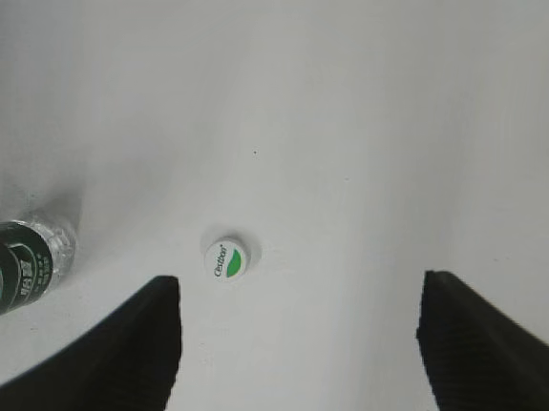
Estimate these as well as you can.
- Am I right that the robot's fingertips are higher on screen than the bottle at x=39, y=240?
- No.
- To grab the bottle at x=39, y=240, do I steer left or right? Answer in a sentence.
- In the photo, the bottle at x=39, y=240 is found to the left of the gripper.
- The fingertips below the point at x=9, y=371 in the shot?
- No.
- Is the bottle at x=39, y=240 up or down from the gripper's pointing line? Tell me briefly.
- Shift down.
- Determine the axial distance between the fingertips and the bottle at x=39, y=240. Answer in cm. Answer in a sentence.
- The gripper's remaining advance to be level with the bottle at x=39, y=240 is 19.1 centimetres.
